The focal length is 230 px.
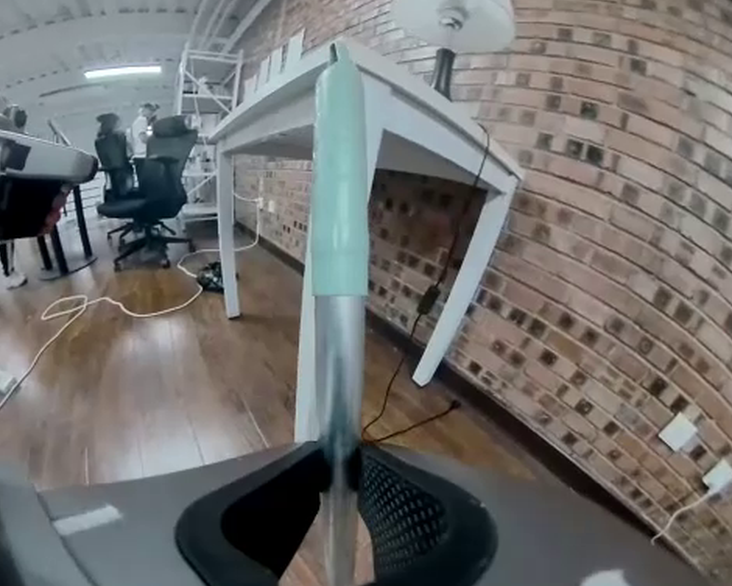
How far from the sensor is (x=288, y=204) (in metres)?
1.539

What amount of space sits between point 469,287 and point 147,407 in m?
1.043

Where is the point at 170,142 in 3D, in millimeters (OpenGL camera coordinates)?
(-1477, 1256, -1355)

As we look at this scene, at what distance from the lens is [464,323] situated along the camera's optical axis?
0.790m

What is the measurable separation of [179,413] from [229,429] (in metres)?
0.170

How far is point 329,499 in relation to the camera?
0.087 m

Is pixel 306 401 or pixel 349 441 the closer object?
pixel 349 441

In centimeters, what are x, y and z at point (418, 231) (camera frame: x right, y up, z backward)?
(19.5, 23.1, -87.7)

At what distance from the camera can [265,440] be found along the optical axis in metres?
0.521

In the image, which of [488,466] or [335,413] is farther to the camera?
[488,466]

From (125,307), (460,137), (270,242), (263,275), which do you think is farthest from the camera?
(270,242)

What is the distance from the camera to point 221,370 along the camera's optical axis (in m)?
0.697

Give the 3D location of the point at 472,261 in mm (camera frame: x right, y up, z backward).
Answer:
(301, 94, -648)

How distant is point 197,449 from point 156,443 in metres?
0.124

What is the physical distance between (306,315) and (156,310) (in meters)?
1.090

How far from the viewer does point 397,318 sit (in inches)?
39.94

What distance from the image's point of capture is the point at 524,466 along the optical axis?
580mm

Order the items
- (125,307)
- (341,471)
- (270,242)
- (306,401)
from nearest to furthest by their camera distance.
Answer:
(341,471)
(306,401)
(125,307)
(270,242)

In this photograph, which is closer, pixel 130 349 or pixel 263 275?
pixel 130 349

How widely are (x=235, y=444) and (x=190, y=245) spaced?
5.891 feet

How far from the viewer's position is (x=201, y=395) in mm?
586

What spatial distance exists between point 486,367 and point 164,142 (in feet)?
8.358

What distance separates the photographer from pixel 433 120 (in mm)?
293
